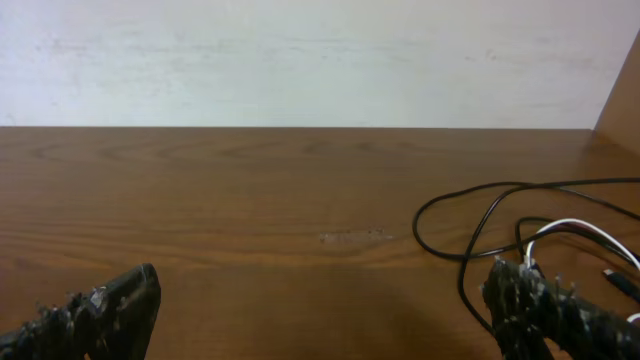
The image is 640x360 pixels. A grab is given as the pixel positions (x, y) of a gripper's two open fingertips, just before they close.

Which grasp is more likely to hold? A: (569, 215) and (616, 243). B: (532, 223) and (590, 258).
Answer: B

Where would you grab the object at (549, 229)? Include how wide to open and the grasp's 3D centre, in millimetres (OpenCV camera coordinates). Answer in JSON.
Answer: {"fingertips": [[537, 225], [578, 254]], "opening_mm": 47, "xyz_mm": [255, 64, 342]}

